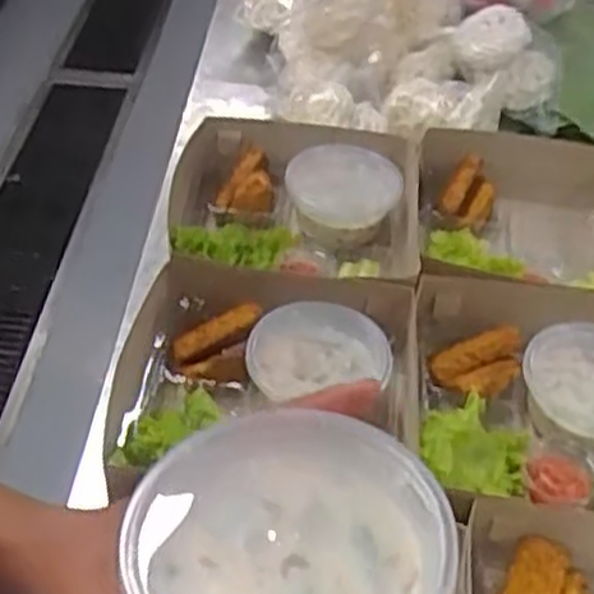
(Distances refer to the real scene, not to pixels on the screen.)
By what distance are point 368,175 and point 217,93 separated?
37.0cm

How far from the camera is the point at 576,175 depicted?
886 millimetres

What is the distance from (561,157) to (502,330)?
26.0cm

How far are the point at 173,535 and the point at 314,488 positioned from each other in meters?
0.052

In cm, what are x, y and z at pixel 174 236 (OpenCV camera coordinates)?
(-10.1, -5.0, 75.4)

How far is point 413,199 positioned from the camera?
832mm

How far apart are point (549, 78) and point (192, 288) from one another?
47.1cm

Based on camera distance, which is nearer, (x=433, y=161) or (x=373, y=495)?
(x=373, y=495)

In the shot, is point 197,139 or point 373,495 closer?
point 373,495

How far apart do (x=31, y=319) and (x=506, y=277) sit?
1.617m

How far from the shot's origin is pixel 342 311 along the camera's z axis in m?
0.689

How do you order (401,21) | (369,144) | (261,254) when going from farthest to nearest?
(401,21) > (369,144) > (261,254)

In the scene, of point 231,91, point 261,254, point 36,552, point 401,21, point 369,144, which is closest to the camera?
point 36,552

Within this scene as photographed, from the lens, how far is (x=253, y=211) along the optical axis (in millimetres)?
858

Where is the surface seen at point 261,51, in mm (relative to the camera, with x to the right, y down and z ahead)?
(-44, -305, 1139)

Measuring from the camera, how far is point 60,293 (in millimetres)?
2501

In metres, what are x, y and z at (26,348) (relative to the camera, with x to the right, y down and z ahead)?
(-0.603, 0.114, 2.029)

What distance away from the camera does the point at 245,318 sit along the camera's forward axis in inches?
27.84

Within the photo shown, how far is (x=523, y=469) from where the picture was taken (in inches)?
24.49

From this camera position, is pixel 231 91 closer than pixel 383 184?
No

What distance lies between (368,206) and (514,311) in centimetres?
17.4

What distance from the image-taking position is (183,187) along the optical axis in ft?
2.954

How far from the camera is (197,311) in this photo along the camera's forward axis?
0.743 m
